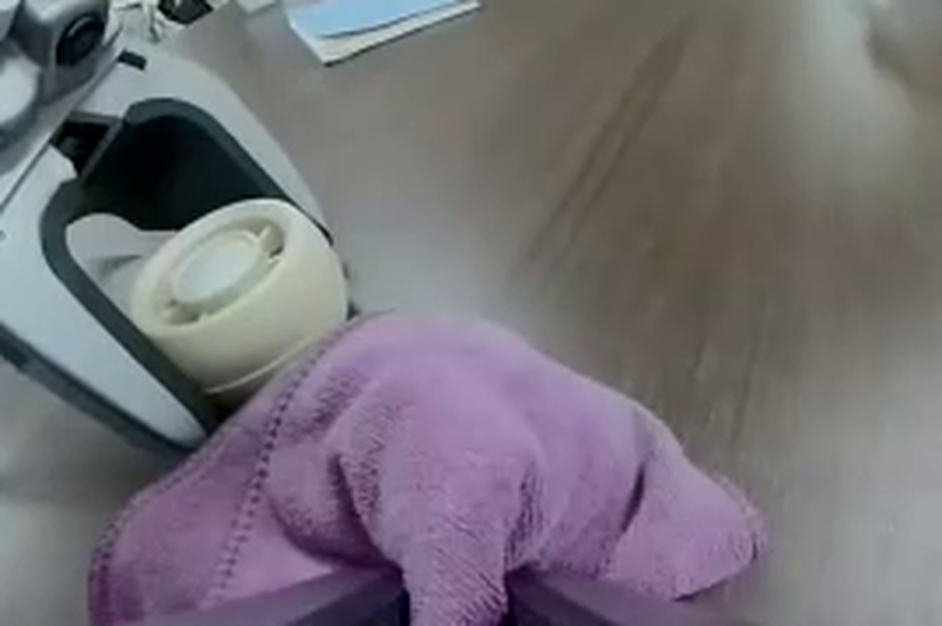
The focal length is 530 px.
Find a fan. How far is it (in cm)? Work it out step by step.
Pixel: (222, 295)
Endpoints: (161, 348), (323, 232)
Size in pixels = sqrt((323 - 161)^2 + (348 - 232)^2) = 199 px
Real size ≈ 6.2 cm
Depth = focal length * real size / size in pixels = 530 * 6.2 / 199 = 16.5 cm
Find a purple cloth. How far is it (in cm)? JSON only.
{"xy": [432, 477], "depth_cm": 10.3}
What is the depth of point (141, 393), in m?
0.139
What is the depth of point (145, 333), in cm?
14.7
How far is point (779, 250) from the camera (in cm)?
17.3
